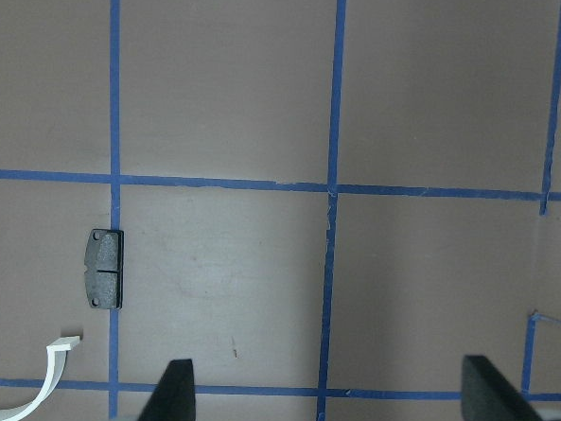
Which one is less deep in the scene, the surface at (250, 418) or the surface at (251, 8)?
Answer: The surface at (251, 8).
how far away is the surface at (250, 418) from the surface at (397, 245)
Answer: Approximately 27.5 centimeters.
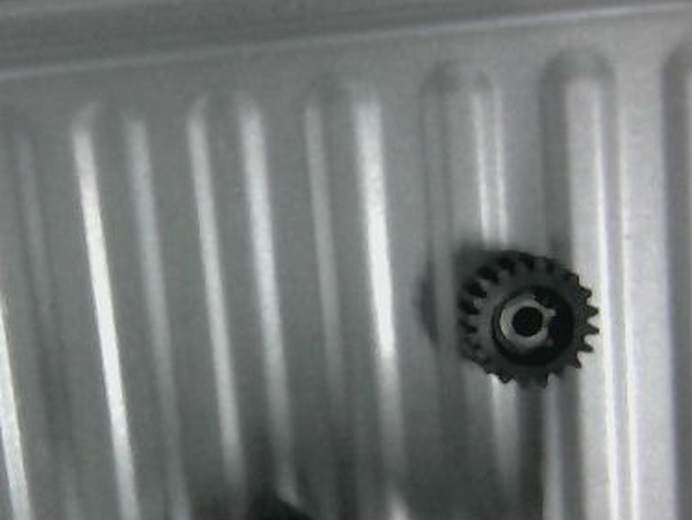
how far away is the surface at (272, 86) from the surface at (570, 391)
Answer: Approximately 7.5 centimeters.
